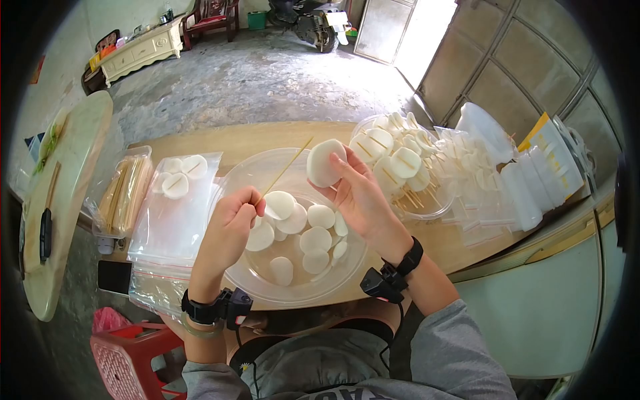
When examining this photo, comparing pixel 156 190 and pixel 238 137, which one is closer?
pixel 156 190

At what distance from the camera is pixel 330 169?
261 mm

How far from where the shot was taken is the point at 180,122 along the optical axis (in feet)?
3.98

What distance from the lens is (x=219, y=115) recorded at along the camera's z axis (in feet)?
4.14

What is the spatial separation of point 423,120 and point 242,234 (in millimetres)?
1928

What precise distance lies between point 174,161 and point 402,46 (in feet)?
7.74

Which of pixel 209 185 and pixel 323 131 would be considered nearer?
pixel 209 185

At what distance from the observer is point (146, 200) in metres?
0.30

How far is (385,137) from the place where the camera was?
0.32m

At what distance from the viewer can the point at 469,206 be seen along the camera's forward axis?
34.8 cm

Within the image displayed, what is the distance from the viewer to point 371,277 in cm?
24.4

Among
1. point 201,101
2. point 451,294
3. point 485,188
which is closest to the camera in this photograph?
point 451,294

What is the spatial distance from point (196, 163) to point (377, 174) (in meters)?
0.35

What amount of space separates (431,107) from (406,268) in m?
1.86

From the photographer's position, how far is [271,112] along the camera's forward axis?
1312mm

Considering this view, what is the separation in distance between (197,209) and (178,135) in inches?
10.78

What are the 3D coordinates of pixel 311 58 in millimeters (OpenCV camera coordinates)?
(-75, -1504, 1788)

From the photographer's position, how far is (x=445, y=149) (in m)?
0.42

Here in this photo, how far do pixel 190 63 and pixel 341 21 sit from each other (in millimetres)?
1610

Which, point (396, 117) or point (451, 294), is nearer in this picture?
point (451, 294)

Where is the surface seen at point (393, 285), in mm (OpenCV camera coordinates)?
(99, 111, 241)

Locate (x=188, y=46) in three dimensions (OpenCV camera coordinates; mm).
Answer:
(-1655, -1964, 1651)

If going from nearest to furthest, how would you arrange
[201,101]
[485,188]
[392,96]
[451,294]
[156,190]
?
[451,294] → [156,190] → [485,188] → [201,101] → [392,96]
